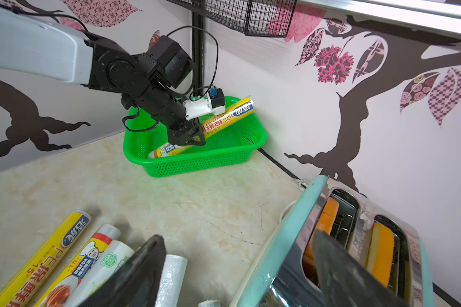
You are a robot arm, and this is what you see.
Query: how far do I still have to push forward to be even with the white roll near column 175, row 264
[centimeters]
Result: approximately 10.7 centimeters
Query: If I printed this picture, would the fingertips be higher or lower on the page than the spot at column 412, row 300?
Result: higher
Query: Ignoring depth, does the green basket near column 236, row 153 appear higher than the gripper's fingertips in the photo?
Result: yes
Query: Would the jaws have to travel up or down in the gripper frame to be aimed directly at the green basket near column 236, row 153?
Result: down
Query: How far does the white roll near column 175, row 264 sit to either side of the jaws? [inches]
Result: left: 3.9 inches
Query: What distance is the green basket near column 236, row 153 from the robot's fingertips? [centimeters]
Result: approximately 40.8 centimeters
